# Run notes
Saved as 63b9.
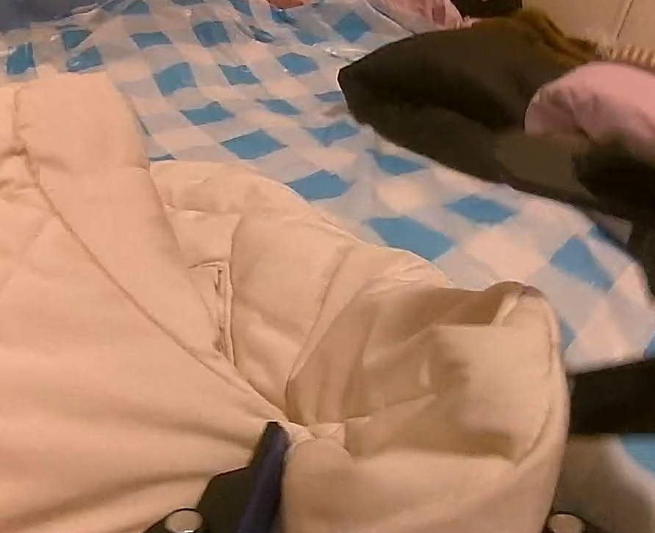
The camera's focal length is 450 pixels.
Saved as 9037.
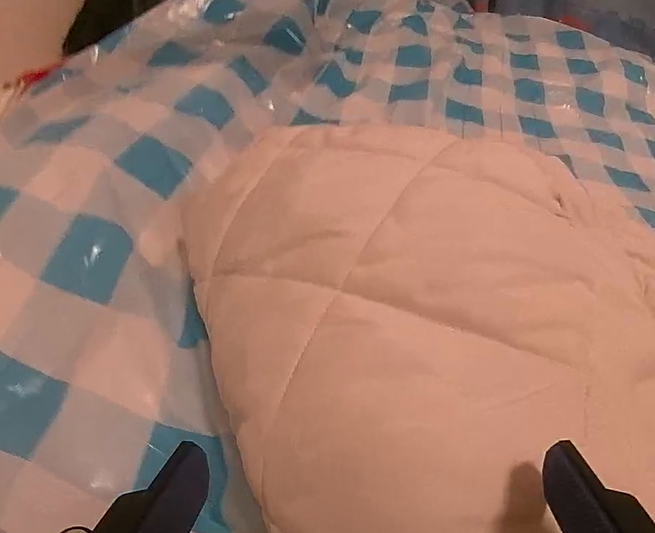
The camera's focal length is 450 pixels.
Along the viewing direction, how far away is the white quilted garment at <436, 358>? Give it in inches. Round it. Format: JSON {"answer_in": 6}
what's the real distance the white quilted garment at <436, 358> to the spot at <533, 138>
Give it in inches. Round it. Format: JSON {"answer_in": 21}
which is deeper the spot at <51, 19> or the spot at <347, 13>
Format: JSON {"answer": "spot at <347, 13>"}
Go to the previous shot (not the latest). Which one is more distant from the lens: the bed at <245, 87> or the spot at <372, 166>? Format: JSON {"answer": "bed at <245, 87>"}
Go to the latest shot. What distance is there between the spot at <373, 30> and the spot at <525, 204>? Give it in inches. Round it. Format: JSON {"answer_in": 25}
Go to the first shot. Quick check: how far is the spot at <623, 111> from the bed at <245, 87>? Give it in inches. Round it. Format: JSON {"answer_in": 19}
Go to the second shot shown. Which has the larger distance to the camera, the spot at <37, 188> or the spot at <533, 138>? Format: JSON {"answer": "spot at <533, 138>"}
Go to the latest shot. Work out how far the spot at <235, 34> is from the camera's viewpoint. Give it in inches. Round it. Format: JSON {"answer_in": 21}
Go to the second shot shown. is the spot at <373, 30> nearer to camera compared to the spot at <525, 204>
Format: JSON {"answer": false}
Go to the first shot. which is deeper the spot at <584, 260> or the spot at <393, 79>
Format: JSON {"answer": "spot at <393, 79>"}
